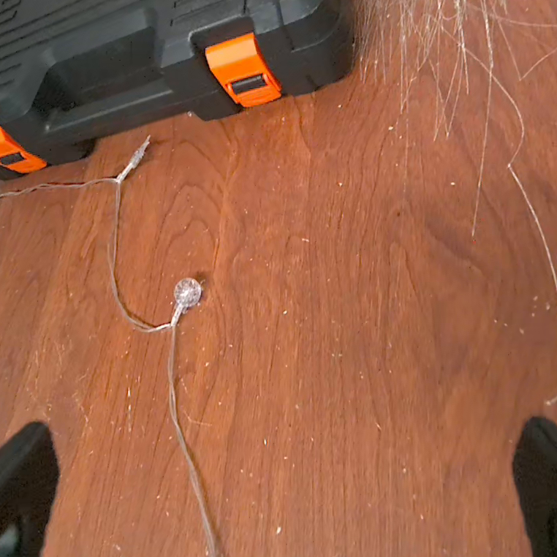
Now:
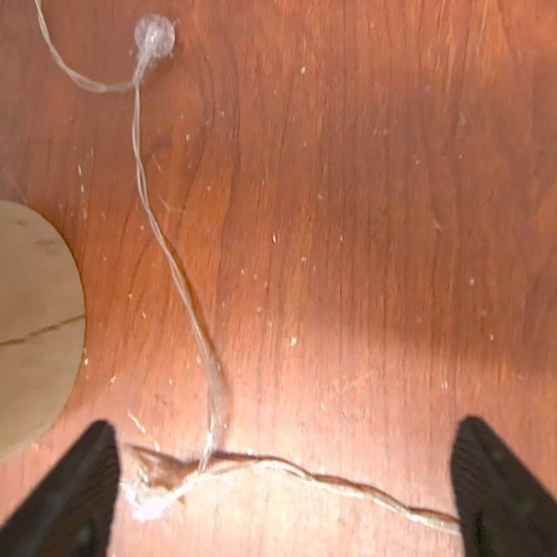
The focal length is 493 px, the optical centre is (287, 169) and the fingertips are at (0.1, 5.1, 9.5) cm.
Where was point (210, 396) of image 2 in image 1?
out of view
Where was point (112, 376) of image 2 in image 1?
out of view
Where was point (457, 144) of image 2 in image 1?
[387, 362]
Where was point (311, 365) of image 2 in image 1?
[291, 551]
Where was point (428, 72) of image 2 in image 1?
[366, 311]
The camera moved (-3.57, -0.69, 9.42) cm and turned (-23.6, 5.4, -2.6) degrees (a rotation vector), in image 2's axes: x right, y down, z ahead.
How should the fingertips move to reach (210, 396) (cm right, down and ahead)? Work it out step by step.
In image 1: out of view, so can't triangulate
Depth by eye ≈ 18.7 cm
Right of the camera ≈ -2.9 cm
Down from the camera ≈ 8.1 cm
Offset = (right, down, depth) − fingertips = (-2.9, 8.1, 18.7) − (0.1, 5.1, 9.5) = (-3.0, 3.0, 9.2) cm
Would the fingertips close on that exact spot? no
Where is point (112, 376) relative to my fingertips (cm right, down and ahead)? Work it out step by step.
In image 1: out of view, so can't triangulate
Depth by eye ≈ 20.3 cm
Right of the camera ≈ -7.2 cm
Down from the camera ≈ 8.0 cm
Offset = (right, down, depth) − fingertips = (-7.2, 8.0, 20.3) − (0.1, 5.1, 9.5) = (-7.3, 2.9, 10.8) cm
Would the fingertips close on that exact spot? no
